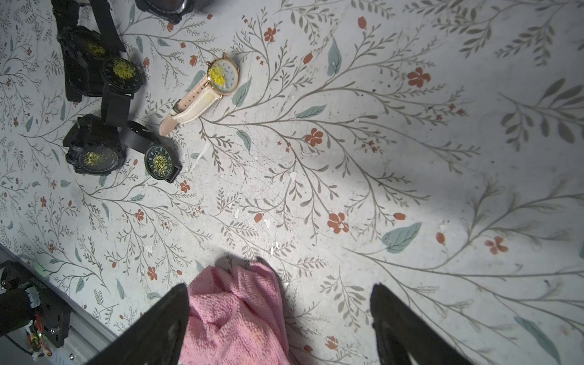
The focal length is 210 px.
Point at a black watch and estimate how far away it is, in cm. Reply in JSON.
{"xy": [163, 165], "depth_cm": 24.3}
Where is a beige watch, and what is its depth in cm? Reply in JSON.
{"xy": [217, 85], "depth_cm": 20.6}
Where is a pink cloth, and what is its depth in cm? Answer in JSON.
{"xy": [236, 331], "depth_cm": 17.8}
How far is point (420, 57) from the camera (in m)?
0.16
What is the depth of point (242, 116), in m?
0.22
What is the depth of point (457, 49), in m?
0.15
